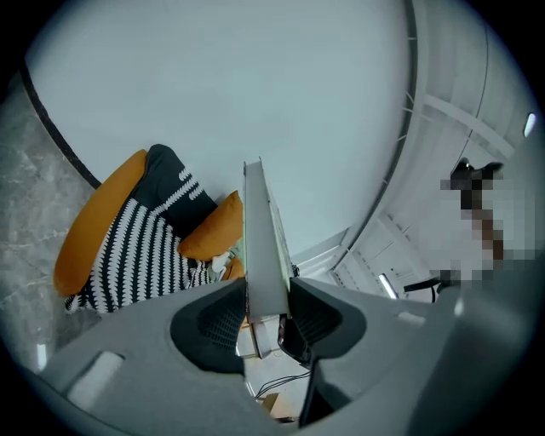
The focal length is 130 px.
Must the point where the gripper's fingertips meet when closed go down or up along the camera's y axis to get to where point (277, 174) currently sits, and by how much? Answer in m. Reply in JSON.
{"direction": "up", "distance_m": 0.184}

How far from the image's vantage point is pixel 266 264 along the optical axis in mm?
116

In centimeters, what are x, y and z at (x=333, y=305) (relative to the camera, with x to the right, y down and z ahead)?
(3.5, 5.1, 6.2)

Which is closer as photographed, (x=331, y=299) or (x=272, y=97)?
(x=331, y=299)

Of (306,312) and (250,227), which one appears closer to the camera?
(306,312)

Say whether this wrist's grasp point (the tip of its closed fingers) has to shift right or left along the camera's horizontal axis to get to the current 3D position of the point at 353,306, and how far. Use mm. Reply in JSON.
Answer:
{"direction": "right", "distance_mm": 38}

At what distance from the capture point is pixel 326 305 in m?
0.065

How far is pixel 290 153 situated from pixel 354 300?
38.0 centimetres

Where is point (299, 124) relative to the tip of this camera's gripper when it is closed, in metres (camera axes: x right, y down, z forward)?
(0.069, -0.318, 0.207)

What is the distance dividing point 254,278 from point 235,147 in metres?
0.320

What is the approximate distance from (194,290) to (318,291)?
8.7 cm

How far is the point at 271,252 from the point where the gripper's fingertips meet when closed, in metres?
0.024

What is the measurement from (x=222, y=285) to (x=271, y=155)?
34.5 centimetres

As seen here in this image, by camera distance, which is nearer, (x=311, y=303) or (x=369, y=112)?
(x=311, y=303)

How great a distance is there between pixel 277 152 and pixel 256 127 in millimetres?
88

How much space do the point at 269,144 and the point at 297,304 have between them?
1.179 feet

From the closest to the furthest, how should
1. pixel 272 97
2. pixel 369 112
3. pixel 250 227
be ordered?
pixel 250 227
pixel 272 97
pixel 369 112

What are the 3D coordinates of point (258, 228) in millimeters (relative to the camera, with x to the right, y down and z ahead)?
(-15, 12, 133)

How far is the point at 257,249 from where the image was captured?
0.123 meters

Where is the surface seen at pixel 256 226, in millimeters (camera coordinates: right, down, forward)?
(-16, 10, 134)

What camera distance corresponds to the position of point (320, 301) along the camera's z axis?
0.230ft

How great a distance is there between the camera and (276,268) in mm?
113

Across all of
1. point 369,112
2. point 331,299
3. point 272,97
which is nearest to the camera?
point 331,299

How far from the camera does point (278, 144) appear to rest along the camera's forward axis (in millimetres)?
331

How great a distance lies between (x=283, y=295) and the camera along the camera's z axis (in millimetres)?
102

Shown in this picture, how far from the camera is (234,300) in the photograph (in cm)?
8.7

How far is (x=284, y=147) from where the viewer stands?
342 mm
